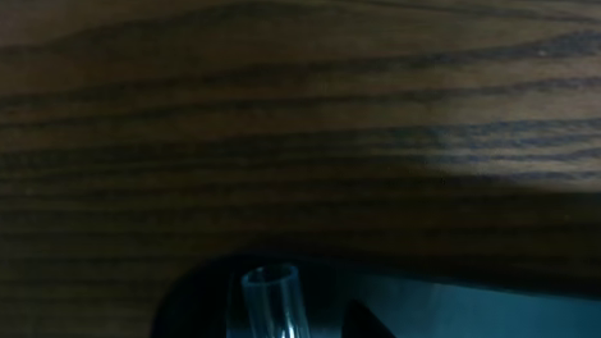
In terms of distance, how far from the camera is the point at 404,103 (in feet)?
0.43

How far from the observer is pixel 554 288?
0.13 meters

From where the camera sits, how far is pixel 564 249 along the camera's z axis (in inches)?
5.23

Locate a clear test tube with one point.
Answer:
[273, 328]

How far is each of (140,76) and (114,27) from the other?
0.02 meters

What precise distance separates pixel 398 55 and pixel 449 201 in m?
0.05

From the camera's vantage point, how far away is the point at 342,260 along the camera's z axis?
132 mm

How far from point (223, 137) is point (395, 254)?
6.6 cm

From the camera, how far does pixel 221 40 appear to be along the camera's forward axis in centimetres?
13.0

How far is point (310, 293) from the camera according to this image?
130 mm

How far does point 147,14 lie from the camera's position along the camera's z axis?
0.13 meters

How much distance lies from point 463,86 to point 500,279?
6.2 centimetres

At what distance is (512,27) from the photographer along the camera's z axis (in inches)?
5.16

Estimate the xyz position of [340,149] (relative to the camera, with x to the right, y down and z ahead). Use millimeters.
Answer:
(12, -6, 131)

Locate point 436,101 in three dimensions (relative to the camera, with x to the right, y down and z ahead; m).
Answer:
(0.042, -0.021, 0.131)
